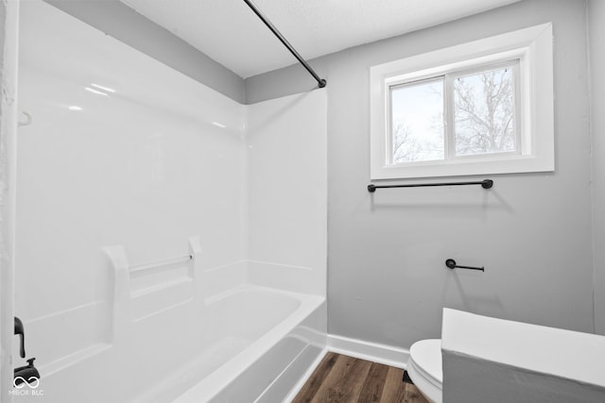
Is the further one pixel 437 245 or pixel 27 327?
pixel 437 245

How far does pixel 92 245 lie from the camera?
1.34m

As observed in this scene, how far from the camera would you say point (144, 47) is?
162 cm

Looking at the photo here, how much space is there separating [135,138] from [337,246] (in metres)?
1.53

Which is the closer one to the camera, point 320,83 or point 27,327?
point 27,327

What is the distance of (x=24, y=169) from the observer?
3.69ft

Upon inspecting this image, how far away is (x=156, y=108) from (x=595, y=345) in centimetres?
208

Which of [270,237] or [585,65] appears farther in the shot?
[270,237]

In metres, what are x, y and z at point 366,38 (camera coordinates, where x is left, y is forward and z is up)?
(-0.46, 1.87, 1.17)

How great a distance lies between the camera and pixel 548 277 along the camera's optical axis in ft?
4.74

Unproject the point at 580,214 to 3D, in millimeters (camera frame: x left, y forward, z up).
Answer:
(-1474, 1381, -70)

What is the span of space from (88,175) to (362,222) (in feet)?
5.50

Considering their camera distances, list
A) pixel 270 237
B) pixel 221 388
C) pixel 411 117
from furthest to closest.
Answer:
pixel 270 237
pixel 411 117
pixel 221 388

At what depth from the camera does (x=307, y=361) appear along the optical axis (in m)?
1.72

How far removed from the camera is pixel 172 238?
1.75 m

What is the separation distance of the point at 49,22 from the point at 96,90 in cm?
31

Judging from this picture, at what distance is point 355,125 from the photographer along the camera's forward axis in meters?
1.96

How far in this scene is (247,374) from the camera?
1143mm

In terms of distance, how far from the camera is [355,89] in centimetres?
197

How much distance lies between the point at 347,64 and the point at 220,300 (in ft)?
6.76

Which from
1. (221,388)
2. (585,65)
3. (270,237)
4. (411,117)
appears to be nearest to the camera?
(221,388)

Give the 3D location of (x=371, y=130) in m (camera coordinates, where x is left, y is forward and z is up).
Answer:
(-0.50, 1.89, 0.51)

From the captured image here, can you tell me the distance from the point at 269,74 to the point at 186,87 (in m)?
0.77
